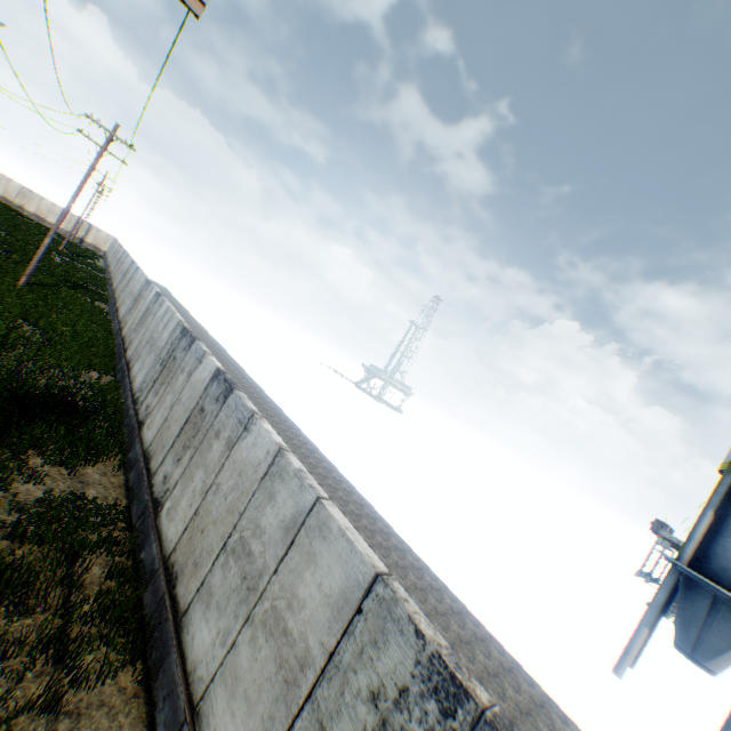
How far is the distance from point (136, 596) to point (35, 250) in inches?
1470

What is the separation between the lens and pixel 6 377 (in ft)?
33.4

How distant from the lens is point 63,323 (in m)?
16.8

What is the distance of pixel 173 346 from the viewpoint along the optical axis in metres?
11.2

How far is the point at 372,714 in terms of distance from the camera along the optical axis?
2.97 metres

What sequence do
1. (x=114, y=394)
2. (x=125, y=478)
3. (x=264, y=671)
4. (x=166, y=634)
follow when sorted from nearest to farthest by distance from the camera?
1. (x=264, y=671)
2. (x=166, y=634)
3. (x=125, y=478)
4. (x=114, y=394)

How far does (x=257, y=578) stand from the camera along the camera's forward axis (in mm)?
4520

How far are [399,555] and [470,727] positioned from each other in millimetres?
12390

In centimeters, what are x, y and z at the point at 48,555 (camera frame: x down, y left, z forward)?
(316, 527, 608)

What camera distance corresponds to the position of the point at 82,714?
4.49 meters

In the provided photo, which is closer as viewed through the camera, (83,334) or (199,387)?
(199,387)

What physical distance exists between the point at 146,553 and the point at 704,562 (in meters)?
19.6

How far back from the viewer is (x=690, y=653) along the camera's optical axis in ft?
46.4

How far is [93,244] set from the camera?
58.3 metres

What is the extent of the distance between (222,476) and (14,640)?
10.2ft

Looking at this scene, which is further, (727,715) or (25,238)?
(25,238)

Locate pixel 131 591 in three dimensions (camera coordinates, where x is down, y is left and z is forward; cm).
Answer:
(360, 373, 584)

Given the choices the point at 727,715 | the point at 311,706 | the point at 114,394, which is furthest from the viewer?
the point at 727,715

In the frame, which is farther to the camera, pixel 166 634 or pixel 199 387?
pixel 199 387

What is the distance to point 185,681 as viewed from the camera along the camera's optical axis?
464cm

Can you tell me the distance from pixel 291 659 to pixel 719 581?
18186 mm

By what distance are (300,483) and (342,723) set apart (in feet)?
7.51

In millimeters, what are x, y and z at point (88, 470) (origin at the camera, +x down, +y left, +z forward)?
(2506, 6643, 8766)
